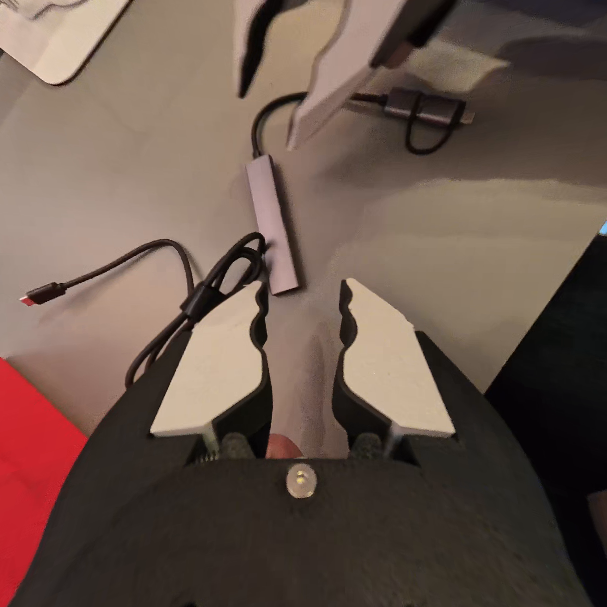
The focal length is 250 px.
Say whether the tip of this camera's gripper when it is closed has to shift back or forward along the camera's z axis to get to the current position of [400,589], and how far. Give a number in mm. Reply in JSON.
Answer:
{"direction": "back", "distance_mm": 105}

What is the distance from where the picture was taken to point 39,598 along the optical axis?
39mm

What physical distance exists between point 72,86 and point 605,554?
0.56 m

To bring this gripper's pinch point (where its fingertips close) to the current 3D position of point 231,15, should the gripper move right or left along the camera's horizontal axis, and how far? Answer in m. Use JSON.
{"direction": "left", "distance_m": 0.064}

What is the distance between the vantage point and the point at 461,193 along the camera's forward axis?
16.7 centimetres

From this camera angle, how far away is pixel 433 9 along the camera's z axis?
0.10 metres

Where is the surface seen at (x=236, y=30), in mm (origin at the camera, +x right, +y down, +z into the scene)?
(-34, -141, 131)

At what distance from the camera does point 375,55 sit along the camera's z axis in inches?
4.46

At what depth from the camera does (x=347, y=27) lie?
111 millimetres

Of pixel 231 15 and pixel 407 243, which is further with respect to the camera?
pixel 231 15

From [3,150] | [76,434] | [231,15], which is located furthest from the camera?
[3,150]

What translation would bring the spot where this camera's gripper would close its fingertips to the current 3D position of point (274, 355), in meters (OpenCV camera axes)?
(-0.021, 0.047, 0.036)

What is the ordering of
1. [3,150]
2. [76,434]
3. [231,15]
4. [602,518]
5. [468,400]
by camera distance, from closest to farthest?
[468,400], [602,518], [76,434], [231,15], [3,150]

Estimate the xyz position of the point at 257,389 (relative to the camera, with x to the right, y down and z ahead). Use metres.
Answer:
(-0.013, 0.024, 0.071)

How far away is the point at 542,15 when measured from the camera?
17.1 cm

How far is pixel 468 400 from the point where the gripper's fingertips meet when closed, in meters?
0.09

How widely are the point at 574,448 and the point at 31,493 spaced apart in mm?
342

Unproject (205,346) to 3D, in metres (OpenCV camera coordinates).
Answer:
(-0.033, 0.014, 0.085)

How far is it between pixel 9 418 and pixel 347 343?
0.24 metres

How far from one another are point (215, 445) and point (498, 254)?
0.18 meters

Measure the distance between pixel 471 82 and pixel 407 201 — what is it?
9.4 cm

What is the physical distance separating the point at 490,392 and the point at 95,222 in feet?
1.23

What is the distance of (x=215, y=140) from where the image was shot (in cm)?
21.3

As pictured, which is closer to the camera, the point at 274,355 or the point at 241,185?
the point at 274,355

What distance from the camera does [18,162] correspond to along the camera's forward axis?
259 mm

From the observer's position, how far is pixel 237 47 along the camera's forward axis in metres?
0.14

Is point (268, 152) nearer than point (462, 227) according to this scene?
No
